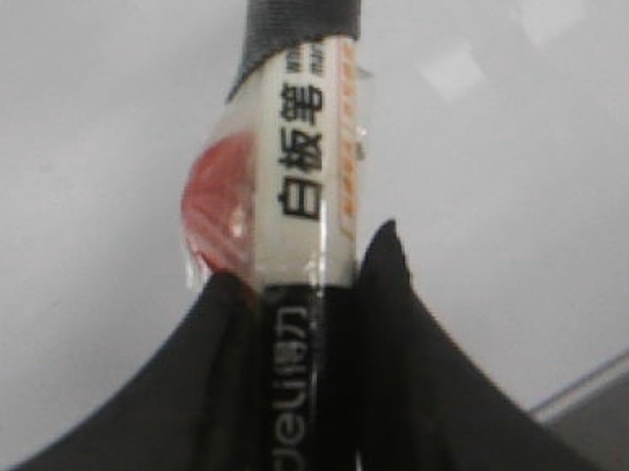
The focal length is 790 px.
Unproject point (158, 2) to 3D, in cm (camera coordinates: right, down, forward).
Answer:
(-4.6, -6.9, 23.1)

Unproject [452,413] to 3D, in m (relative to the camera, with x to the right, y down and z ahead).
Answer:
(0.014, 0.018, 0.084)

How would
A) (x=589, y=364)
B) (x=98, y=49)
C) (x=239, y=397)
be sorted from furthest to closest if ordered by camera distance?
(x=589, y=364) > (x=98, y=49) > (x=239, y=397)

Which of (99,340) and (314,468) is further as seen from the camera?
(99,340)

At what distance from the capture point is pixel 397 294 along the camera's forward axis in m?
0.11

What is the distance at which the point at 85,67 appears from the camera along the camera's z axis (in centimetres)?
23.8

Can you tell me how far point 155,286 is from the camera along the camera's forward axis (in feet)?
0.99

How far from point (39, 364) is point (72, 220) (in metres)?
0.07

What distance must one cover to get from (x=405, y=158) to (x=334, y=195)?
0.19 metres

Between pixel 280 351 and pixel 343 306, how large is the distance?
0.01 meters

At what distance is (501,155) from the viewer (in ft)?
1.02

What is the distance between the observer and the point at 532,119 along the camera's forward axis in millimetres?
304

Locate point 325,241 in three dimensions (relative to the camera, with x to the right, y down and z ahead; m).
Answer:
(0.002, 0.001, 0.115)

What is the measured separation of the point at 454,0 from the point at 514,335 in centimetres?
18.2

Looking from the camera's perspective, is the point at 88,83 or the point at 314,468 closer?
the point at 314,468

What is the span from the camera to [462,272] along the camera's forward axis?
0.35 m

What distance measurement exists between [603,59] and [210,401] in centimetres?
25.4

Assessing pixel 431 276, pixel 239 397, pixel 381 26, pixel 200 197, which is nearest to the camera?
pixel 239 397

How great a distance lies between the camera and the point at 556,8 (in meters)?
0.27

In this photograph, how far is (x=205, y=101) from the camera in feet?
0.85

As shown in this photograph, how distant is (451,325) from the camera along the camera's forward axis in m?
0.37

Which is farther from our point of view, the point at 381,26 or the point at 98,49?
the point at 381,26
